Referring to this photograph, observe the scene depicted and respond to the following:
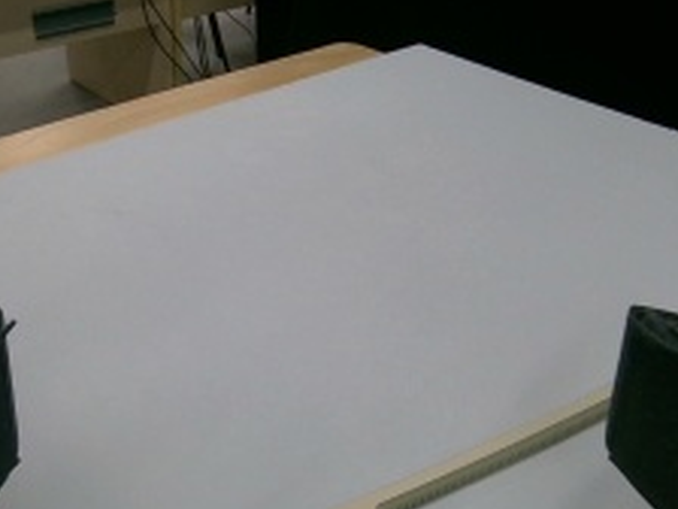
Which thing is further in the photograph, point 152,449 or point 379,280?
point 379,280

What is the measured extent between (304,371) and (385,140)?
10.59 inches

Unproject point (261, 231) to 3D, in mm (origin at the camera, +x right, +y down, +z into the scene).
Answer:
(-50, -14, 415)

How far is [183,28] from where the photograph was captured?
1.757 m

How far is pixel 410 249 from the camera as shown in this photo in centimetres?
41.6

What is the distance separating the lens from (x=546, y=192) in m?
0.493

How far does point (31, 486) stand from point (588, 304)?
1.000 feet

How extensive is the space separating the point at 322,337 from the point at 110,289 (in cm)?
12.0

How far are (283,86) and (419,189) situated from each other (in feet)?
0.675

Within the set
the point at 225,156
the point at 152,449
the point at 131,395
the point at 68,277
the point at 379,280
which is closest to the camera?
the point at 152,449

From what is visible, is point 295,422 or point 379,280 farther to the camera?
point 379,280

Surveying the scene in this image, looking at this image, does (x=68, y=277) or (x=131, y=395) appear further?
(x=68, y=277)

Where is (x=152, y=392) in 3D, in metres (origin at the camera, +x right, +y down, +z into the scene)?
(-0.086, 0.064, 0.294)

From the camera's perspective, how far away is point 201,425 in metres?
0.282

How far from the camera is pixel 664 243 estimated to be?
45.1 cm

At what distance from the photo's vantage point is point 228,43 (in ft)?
6.846

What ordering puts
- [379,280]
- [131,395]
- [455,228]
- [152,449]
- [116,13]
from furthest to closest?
[116,13] → [455,228] → [379,280] → [131,395] → [152,449]

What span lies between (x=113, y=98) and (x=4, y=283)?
178.3cm

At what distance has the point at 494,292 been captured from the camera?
15.36 inches

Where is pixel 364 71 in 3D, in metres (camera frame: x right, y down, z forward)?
(0.022, -0.179, 0.666)

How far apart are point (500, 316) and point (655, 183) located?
21.9cm

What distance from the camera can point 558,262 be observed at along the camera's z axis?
0.422 meters

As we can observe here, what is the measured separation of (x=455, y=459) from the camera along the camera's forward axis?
0.931 feet
